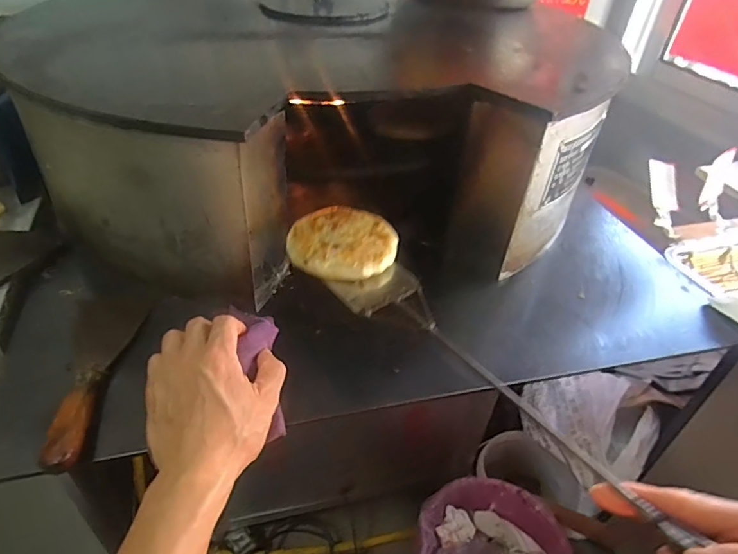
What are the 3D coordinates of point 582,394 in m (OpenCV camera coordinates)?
(0.394, 0.219, 0.928)

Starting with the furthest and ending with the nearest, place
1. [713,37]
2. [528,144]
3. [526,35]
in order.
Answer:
[713,37], [526,35], [528,144]

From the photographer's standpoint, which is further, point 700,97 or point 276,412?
point 700,97

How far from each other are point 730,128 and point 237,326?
111.4cm

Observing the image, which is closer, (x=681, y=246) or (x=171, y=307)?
(x=171, y=307)

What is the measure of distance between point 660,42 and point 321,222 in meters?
1.108

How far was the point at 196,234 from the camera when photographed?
1.485 ft

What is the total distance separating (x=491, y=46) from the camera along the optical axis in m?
0.772

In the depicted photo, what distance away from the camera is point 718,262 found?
2.206ft

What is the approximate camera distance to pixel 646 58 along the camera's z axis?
1.190 metres

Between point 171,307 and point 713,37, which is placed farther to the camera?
point 713,37

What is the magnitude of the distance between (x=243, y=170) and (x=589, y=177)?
1135 millimetres

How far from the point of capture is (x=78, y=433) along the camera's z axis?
0.368 m

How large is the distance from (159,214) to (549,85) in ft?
2.014

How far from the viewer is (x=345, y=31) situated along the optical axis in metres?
0.557

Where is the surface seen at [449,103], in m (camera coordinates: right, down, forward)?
(0.079, -0.174, 0.494)

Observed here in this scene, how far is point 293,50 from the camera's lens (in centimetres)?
52.2

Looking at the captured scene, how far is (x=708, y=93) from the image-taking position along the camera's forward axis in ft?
3.474

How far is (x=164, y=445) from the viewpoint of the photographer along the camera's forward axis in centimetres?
35.5

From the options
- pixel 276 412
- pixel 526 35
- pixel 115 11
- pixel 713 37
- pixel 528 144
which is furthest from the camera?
pixel 713 37

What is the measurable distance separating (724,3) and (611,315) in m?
0.871

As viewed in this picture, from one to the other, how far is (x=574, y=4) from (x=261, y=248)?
108.4cm

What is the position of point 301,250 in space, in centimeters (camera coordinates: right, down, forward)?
(-6.2, -2.4, 43.9)
